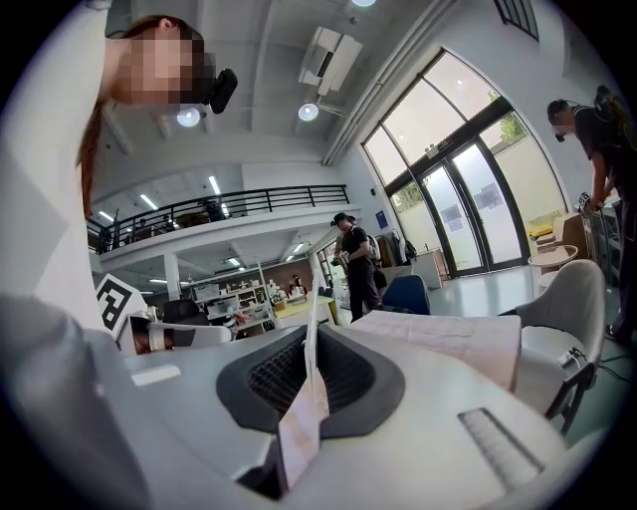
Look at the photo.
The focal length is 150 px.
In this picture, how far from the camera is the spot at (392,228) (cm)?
Approx. 366.8 cm

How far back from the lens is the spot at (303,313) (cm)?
Approx. 95.4 cm

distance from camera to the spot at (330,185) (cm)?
Approx. 473.4 cm

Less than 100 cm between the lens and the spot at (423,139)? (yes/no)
No

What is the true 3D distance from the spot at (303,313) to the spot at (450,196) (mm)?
Approx. 3587 mm

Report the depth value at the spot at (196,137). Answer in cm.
Approx. 334.4 cm

